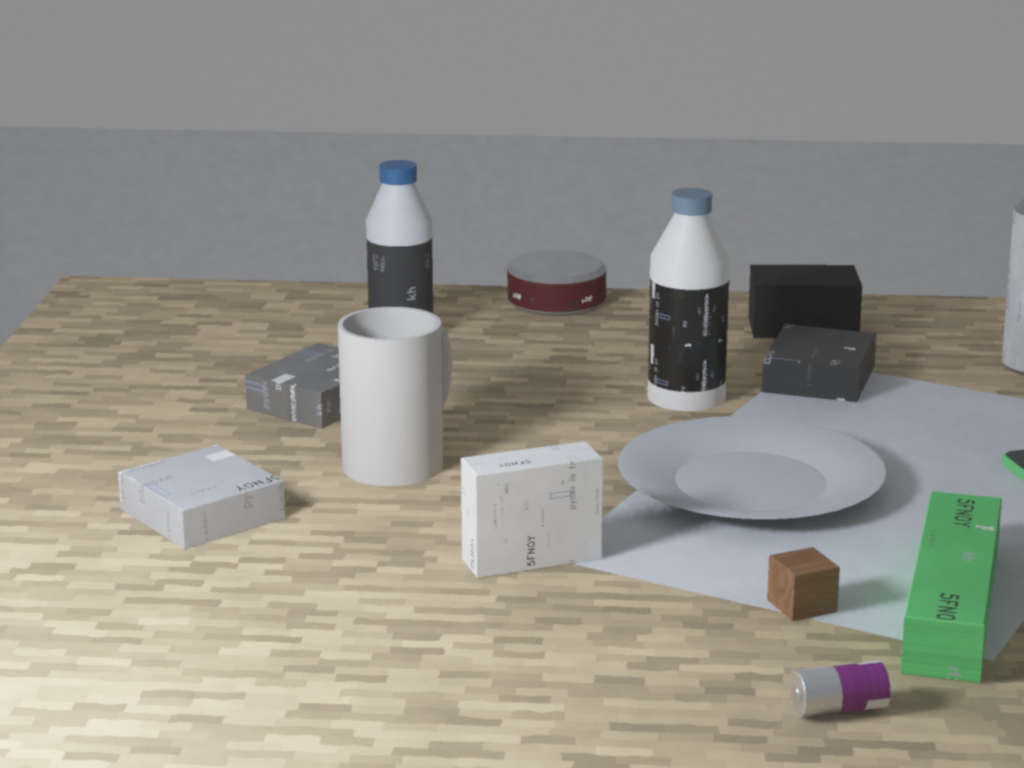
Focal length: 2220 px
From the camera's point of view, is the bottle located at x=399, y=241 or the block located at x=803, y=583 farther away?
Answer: bottle
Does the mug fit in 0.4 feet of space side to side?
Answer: Yes.
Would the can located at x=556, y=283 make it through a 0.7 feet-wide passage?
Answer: Yes.
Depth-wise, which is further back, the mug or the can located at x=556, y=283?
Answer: can
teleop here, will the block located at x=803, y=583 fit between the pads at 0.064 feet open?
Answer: No.
